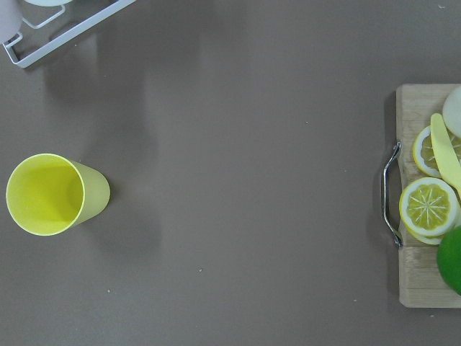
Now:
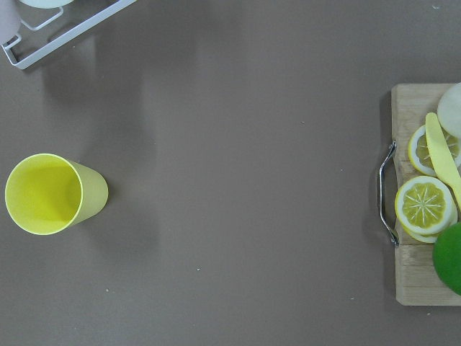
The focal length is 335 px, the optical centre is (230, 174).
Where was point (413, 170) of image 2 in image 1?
[418, 171]
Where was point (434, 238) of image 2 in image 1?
[439, 240]
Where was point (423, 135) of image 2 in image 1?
[428, 136]
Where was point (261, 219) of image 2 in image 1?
[264, 220]
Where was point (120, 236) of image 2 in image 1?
[122, 236]
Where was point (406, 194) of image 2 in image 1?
[411, 196]
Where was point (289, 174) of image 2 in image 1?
[292, 174]
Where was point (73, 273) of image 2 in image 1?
[75, 274]
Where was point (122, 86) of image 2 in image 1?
[124, 86]
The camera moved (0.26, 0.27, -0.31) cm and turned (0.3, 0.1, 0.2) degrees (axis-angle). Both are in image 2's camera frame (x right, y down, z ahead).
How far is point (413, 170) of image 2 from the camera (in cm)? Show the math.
Match in image 1: (418, 171)
Lens distortion: small
With the camera's turn undone = (418, 171) rotated by (-0.3, -0.1, -0.2) degrees = (417, 172)
Shift in x = 417 − 413 = 4 px, too small to triangulate
Estimated depth ≈ 35.9 cm
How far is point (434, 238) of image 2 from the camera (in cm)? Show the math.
Match in image 1: (439, 240)
Lens distortion: small
With the camera's turn undone = (439, 240) rotated by (-0.3, -0.1, -0.2) degrees = (439, 241)
Shift in x = 439 − 434 = 5 px, too small to triangulate
Estimated depth ≈ 34.1 cm
